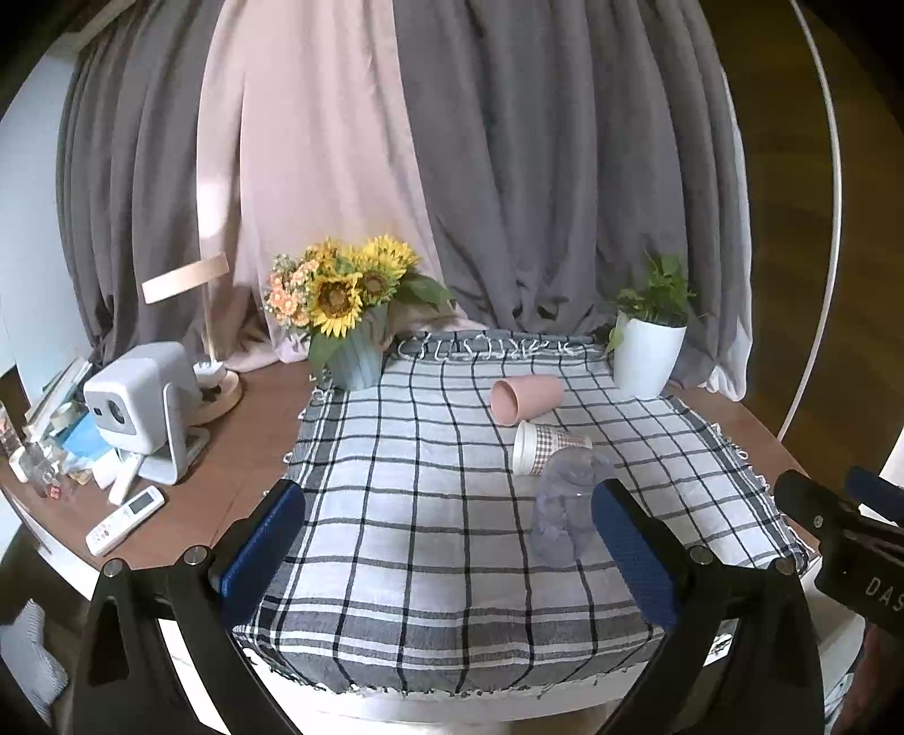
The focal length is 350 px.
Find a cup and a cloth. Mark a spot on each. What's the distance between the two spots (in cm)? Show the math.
Cup: pixel (522, 396), depth: about 50.4 cm
Cloth: pixel (412, 580), depth: about 30.7 cm
Offset in the image plane: about 23.0 cm
Depth offset = 50.4 - 30.7 = 19.7 cm
Straight-line distance = sqrt(offset in the image plane^2 + depth offset^2) = sqrt(23.0^2 + 19.7^2) = 30.3 cm
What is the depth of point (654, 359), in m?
0.55
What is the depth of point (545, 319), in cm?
73.3
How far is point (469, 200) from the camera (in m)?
0.58
